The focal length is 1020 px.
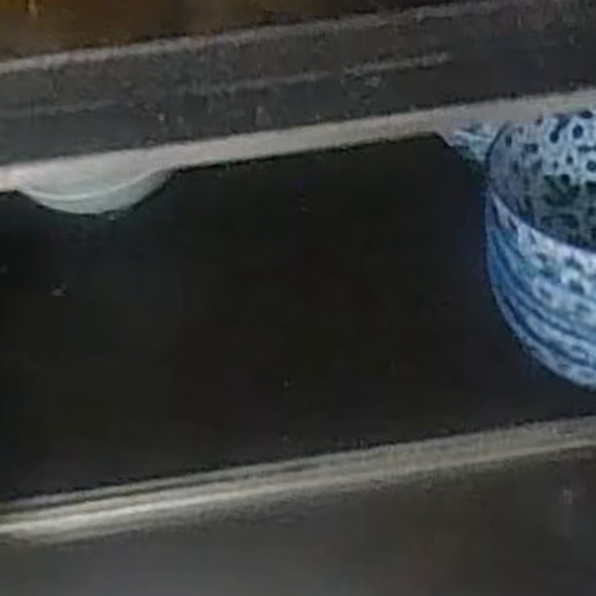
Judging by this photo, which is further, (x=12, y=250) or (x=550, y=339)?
(x=12, y=250)

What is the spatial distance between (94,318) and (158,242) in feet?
0.279

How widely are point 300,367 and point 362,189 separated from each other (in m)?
0.178

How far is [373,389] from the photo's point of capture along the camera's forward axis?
97.6 centimetres

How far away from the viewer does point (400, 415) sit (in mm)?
980

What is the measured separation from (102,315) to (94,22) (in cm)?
42.2

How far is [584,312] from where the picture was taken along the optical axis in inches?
24.68

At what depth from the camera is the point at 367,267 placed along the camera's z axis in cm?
97.6

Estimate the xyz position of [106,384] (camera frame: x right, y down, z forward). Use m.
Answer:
(-0.158, 0.071, 0.878)

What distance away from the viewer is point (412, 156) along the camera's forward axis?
969mm

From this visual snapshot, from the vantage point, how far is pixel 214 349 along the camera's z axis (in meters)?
0.927

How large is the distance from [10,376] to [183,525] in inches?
7.31

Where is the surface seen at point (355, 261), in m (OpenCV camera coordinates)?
(0.056, -0.035, 0.972)

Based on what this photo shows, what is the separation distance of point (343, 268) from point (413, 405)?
0.152m

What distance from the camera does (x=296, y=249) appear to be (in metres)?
0.953

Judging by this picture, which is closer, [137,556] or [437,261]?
[137,556]

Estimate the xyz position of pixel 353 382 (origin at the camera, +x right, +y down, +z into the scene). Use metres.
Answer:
(0.053, 0.080, 0.970)

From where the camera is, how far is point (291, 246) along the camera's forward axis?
0.950 meters

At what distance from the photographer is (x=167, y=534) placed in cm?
78.2

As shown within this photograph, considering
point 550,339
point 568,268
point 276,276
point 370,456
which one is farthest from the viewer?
point 276,276

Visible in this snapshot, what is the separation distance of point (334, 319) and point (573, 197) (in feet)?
1.004

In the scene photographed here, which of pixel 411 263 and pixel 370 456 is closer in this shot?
pixel 370 456

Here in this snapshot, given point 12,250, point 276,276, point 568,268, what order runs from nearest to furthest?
point 568,268, point 12,250, point 276,276
